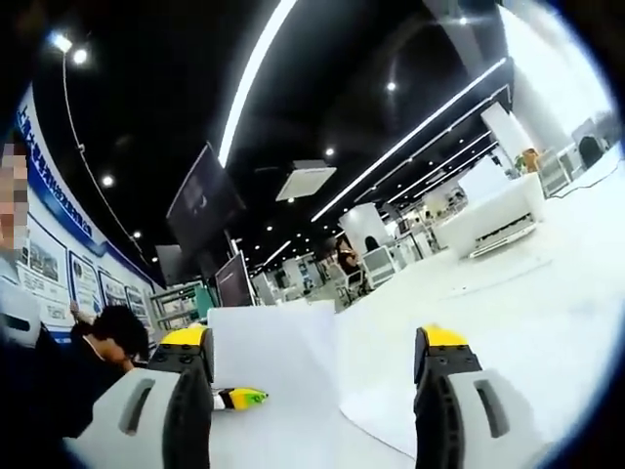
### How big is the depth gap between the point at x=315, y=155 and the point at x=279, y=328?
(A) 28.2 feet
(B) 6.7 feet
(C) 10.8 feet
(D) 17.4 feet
(C) 10.8 feet

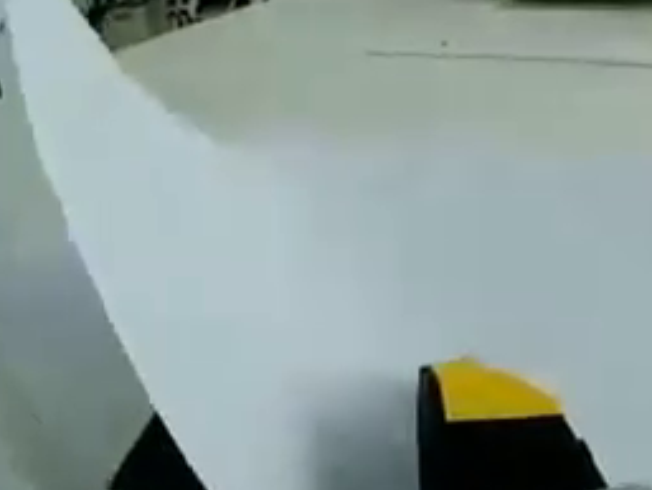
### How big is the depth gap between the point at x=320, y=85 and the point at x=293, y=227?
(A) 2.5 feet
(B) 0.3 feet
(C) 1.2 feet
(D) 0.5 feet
(D) 0.5 feet

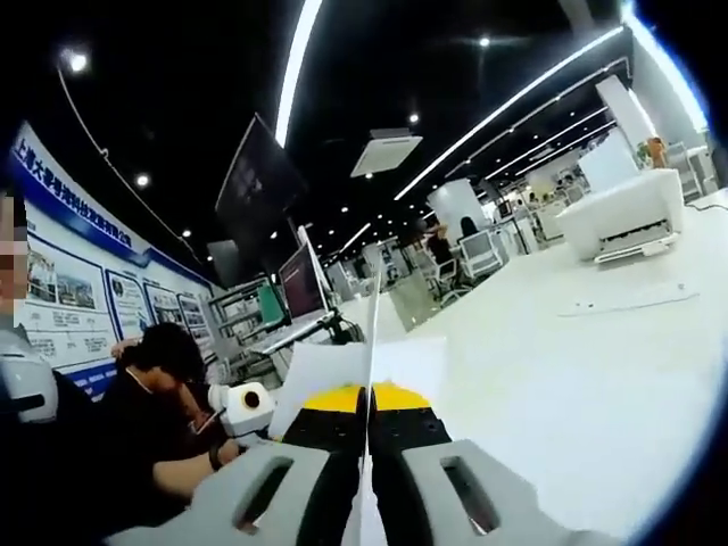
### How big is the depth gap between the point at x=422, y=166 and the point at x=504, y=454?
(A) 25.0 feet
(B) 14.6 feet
(B) 14.6 feet

